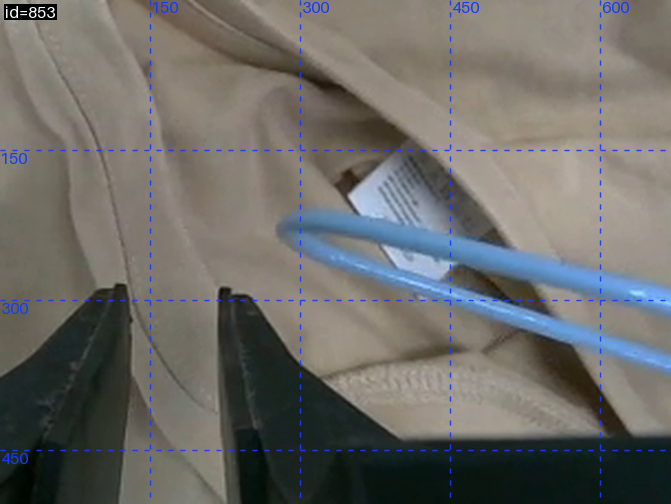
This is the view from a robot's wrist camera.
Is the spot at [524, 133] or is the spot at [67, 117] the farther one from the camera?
The spot at [524, 133] is the farther one.
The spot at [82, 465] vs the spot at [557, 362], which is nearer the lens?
Going with the spot at [82, 465].
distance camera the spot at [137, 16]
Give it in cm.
About 18.5 cm.
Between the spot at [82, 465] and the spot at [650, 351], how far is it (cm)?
Just about 16.2 cm.
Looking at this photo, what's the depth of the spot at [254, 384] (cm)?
Close to 9.9 cm.
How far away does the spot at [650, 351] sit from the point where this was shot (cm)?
Around 22.4 cm.
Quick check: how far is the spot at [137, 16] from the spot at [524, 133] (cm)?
Estimated: 9.9 cm.
